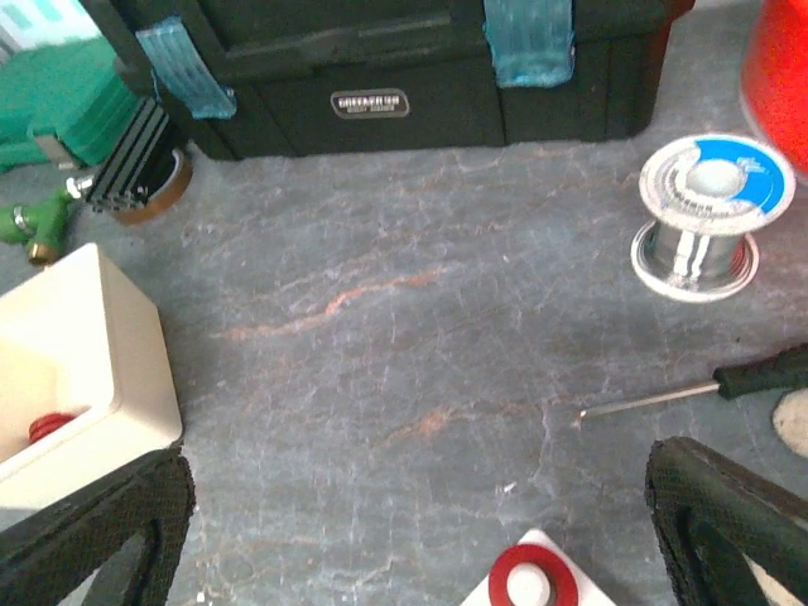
Please report the distance between the lens and the screwdriver. Measure in mm. Roughly is fine. Digits only. Answer: 223
What's the lateral misalignment of the screwdriver relative to the jaws (mm)? Roughly is fine. Answer: right by 174
